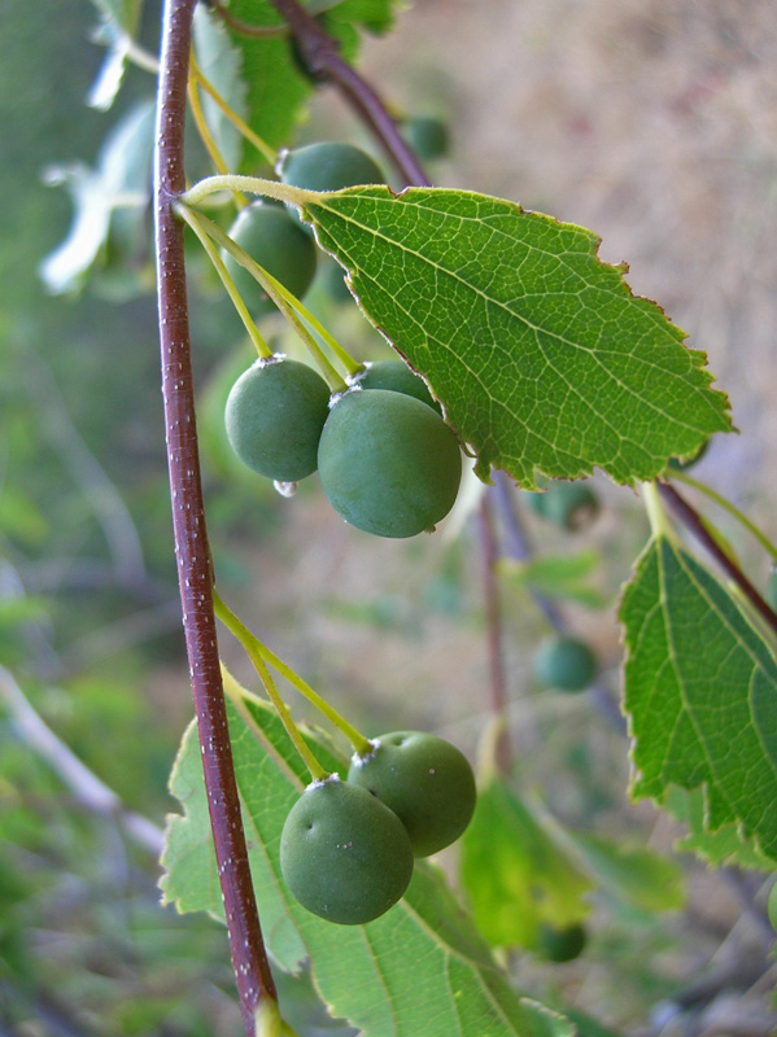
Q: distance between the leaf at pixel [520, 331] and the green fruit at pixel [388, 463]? About 0.6 in.
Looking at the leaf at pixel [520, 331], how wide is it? About 0.6 in.
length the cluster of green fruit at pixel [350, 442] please About 0.6 in.
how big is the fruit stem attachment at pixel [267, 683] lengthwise About 0.5 in.
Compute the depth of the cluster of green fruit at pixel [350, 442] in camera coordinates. About 2.9 in.
